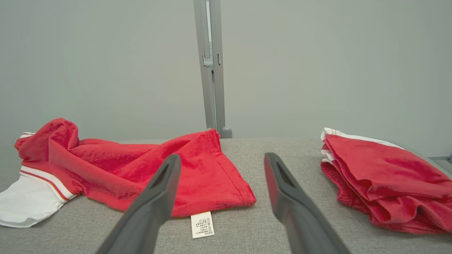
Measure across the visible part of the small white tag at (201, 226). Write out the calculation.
Physical size ≈ 2.9 cm
Endpoints: (199, 213), (203, 236)
Size in the image = √((203 − 199)² + (236 − 213)²) = 23 px
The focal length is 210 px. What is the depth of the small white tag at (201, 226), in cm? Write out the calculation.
Depth = focal length × physical size ÷ size in the image = 210 × 2.9 ÷ 23 = 26.5 cm
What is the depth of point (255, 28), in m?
0.578
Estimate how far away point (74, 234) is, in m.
0.262
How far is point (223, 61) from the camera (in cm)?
63.5
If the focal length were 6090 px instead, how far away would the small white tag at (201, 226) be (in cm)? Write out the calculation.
Depth = focal length × physical size ÷ size in the image = 6090 × 2.9 ÷ 23 = 767.9 cm
